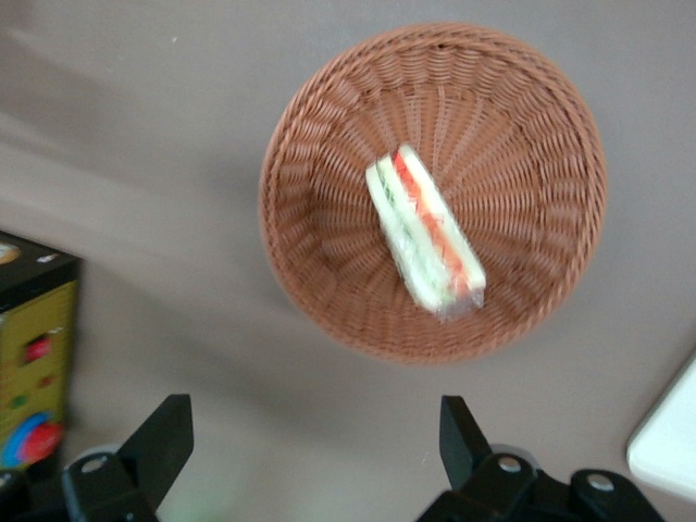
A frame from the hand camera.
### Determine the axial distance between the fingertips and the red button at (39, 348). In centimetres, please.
26.5 centimetres

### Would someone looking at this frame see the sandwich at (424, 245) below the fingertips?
No

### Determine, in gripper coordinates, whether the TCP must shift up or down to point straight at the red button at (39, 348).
Down

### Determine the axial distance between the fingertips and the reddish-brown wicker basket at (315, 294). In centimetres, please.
24.9 centimetres

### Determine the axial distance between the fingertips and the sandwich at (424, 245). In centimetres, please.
16.9 centimetres

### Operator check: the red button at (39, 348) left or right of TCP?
Left

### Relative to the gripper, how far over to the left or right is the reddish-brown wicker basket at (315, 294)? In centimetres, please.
Left 2.1 centimetres

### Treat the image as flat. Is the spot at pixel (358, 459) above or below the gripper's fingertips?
Below

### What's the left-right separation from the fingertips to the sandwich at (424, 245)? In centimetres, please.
Right 7.0 centimetres

